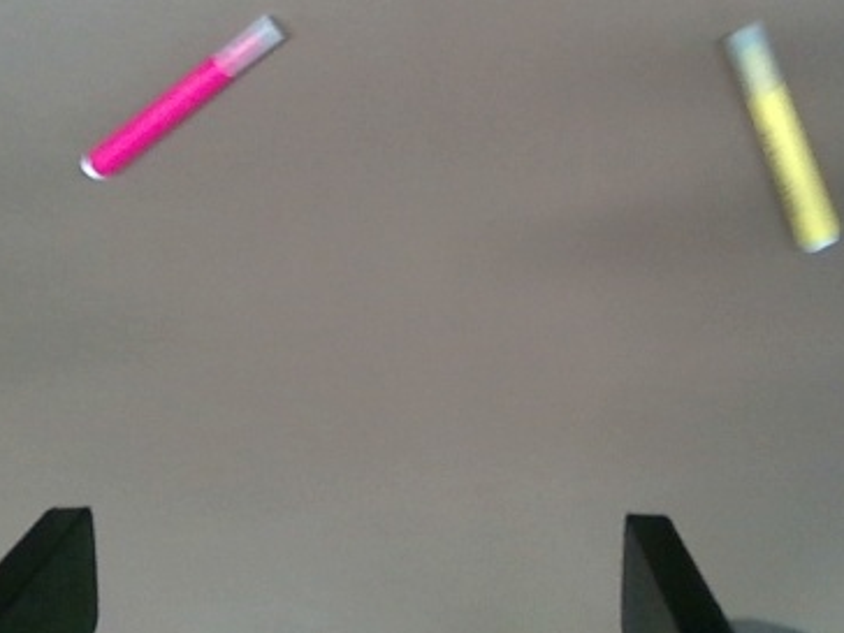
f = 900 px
What planar nudge makes the fingers point straight at the magenta-pink pen at (265, 35)? (in m) Number only. Use signs: + is right and down. (-0.070, -0.113)
The yellow pen at (770, 105) sits on which side of the fingers, left or right? right
vertical gripper-frame offset to the yellow pen at (770, 105)? (in m) Number only. Count down as positive. -0.077
